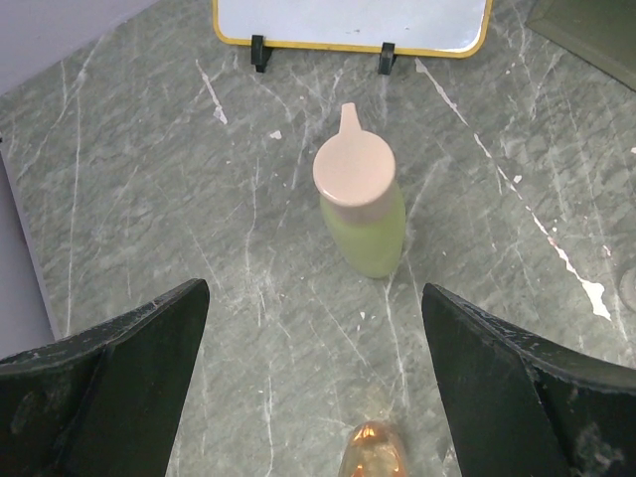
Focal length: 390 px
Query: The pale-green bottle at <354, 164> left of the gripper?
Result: no
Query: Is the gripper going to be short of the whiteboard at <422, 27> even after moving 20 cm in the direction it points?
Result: yes
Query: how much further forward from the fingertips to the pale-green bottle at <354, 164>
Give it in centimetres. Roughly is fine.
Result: 10 cm along the approach axis.
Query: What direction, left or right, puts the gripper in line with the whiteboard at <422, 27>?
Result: That's right.
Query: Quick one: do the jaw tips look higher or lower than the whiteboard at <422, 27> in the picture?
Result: The jaw tips are lower in the picture.
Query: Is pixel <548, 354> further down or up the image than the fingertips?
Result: Pixel <548, 354> is further down in the image.
